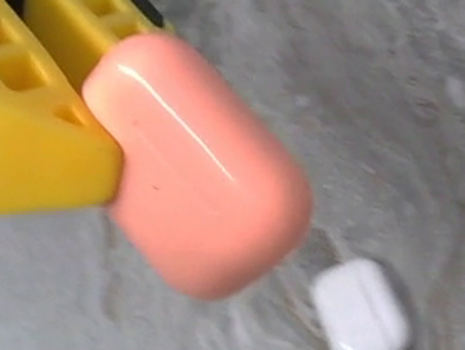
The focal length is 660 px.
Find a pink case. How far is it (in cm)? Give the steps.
Position in the image: (214, 200)
Opposite edges: (99, 65), (270, 267)
Span in pixels = sqrt((270 - 99)^2 + (267 - 65)^2) = 265 px
Real span: about 5.7 cm
Depth = focal length * real span / span in pixels = 660 * 5.7 / 265 = 14.2 cm
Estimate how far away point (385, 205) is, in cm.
42.4
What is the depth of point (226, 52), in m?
0.558
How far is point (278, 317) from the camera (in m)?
0.390
